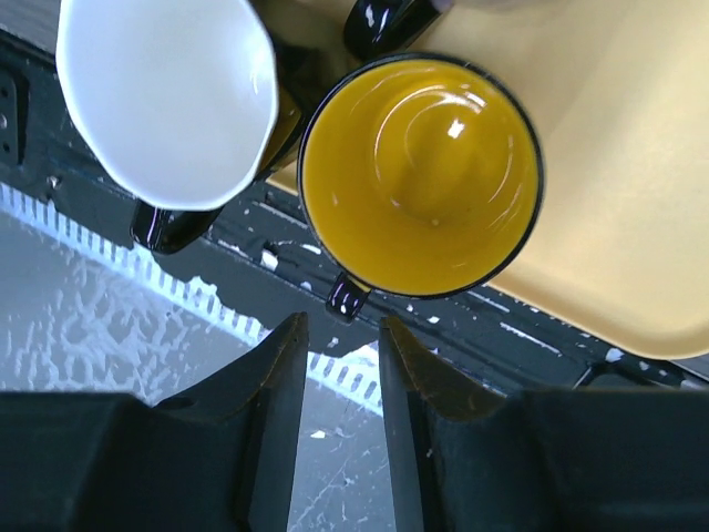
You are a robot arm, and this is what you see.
- Could you work out the distance between the surface at (253, 128) and the surface at (705, 343) (cm)? Tell me briefly.
- Taking depth into account, the surface at (253, 128) and the surface at (705, 343) are 23.8 cm apart.
- distance from camera to the surface at (456, 29) (cm)? Tell me briefly.
- The surface at (456, 29) lies at roughly 20.4 cm from the camera.
- What distance is the surface at (705, 343) from the camera at (cm)? Tell me briefly.
- Relative to the camera, the surface at (705, 343) sits at a depth of 21.6 cm.
